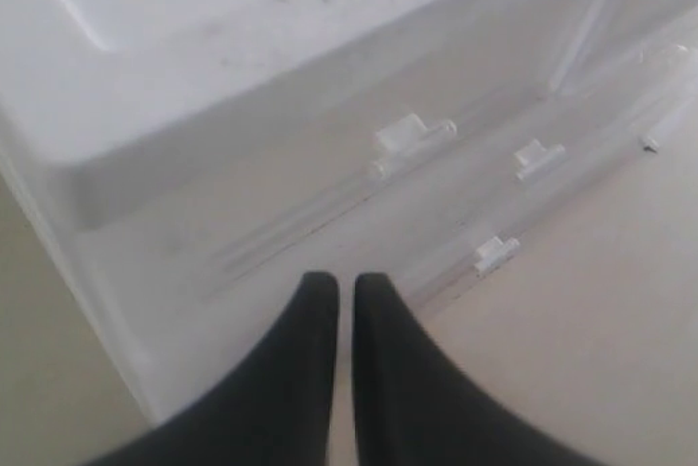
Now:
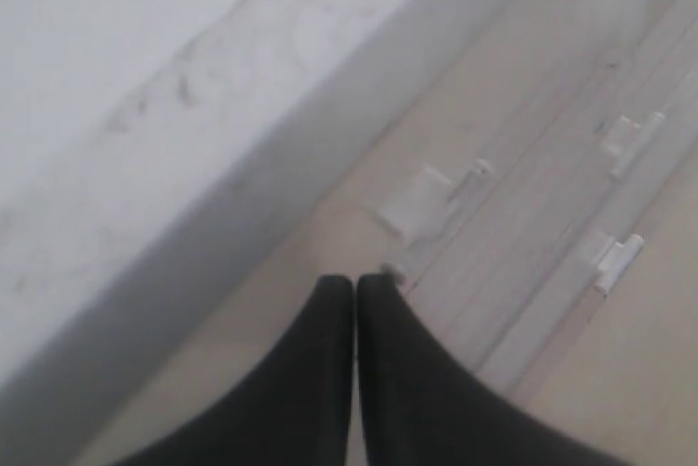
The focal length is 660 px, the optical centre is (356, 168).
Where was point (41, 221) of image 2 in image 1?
[235, 37]
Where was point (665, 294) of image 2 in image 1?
[524, 291]
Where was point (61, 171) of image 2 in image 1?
[247, 15]
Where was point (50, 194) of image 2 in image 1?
[240, 25]
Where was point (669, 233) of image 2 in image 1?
[540, 247]
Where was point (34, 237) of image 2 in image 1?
[231, 44]
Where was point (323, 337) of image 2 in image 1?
on the gripper
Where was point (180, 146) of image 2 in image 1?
[319, 23]
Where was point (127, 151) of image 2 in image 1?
[287, 16]
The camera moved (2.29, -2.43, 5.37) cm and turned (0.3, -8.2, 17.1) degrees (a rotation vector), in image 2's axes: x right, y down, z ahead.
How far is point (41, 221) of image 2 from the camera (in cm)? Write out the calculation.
Same point in image 1: (235, 37)
Lens distortion: small
With the camera's turn undone = (235, 37) rotated by (-0.3, 8.2, -17.1) degrees = (298, 70)
Parallax in x = 298 − 41 = 257 px
Pixels from centre = 298 − 356 = -58 px
Depth = (focal length × move right − pixels from centre × move ahead) / parallax = (660 × 2.29 − (-58) × 5.37) / 257 = (1511.4 − (-311.46)) / 257 = 1822.86 / 257 = 7.1 cm
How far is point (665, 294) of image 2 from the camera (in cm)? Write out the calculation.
Same point in image 1: (524, 291)
Lens distortion: small
With the camera's turn undone = (524, 291) rotated by (-0.3, 8.2, -17.1) degrees = (659, 229)
Parallax in y = 229 − 294 = -65 px
Pixels from centre = 229 − 168 = 61 px
Depth = (focal length × move down − pixels from centre × move ahead) / parallax = (660 × (-2.43) − 61 × 5.37) / (-65) = (-1603.8 − 327.57) / (-65) = -1931.37 / (-65) = 29.7 cm
